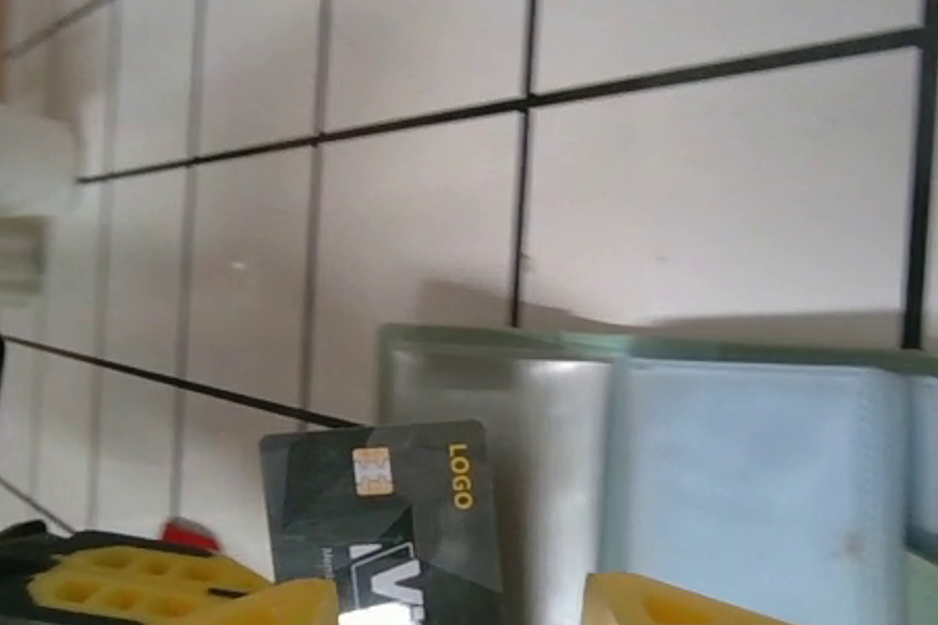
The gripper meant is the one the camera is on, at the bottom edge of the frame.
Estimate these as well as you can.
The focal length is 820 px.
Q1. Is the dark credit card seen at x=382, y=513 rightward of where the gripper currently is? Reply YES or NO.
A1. NO

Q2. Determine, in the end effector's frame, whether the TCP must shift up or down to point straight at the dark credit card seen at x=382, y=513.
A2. Move the gripper down.

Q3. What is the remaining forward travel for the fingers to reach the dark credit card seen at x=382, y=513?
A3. Around 8.4 cm forward.

